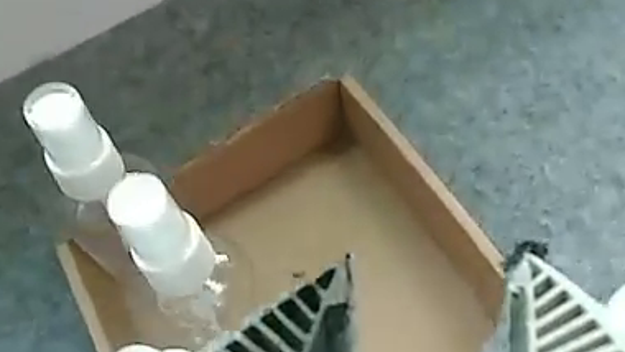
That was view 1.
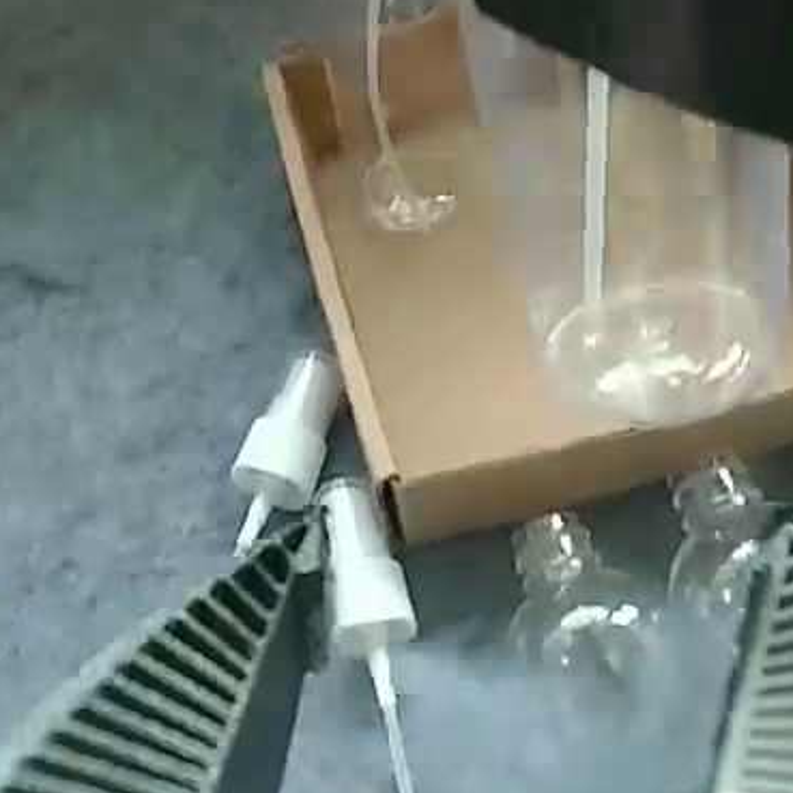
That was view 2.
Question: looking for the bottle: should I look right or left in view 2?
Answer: right

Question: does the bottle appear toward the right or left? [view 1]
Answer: left

